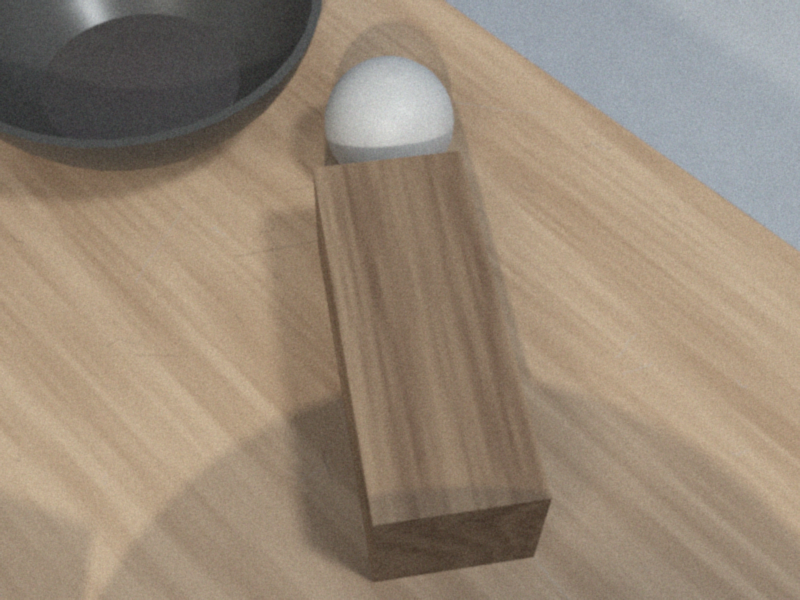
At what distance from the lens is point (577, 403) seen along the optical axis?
0.324 metres

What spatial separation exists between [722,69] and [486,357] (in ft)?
4.141

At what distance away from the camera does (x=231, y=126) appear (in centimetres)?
33.4

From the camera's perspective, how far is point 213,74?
0.386 metres

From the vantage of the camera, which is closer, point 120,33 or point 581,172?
point 581,172

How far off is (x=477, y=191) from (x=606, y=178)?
1.66 inches

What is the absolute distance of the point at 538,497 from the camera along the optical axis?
0.267m

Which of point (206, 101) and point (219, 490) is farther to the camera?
point (206, 101)

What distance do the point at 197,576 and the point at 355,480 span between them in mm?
48

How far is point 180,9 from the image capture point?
40.1 centimetres

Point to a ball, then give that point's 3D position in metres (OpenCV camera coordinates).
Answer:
(388, 112), at (-0.003, -0.055, 0.335)

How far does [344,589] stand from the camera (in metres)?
0.292

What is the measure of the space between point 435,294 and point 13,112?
0.516ft

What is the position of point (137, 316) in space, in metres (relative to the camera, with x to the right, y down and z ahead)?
(-0.077, 0.005, 0.337)

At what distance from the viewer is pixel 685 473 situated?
31.2 centimetres

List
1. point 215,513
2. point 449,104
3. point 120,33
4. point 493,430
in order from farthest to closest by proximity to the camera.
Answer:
point 120,33 > point 449,104 > point 215,513 > point 493,430

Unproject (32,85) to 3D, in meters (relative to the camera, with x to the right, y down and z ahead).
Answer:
(-0.121, -0.071, 0.379)

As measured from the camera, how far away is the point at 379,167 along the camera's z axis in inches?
12.69
